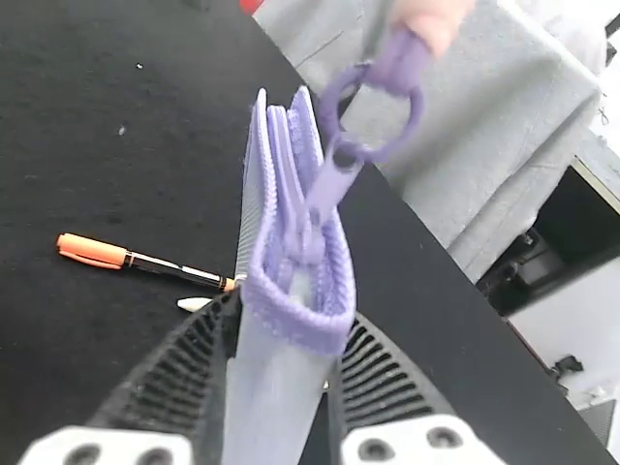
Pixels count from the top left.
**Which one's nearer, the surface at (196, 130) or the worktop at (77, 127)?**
The worktop at (77, 127) is closer to the camera.

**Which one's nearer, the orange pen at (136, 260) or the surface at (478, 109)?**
The orange pen at (136, 260) is closer to the camera.

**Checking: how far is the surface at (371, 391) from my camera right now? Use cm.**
Around 9.4 centimeters.

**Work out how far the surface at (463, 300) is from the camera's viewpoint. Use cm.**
Close to 50.4 centimeters.

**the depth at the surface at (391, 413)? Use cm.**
8.8 centimeters, roughly.

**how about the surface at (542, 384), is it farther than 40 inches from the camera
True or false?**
False.

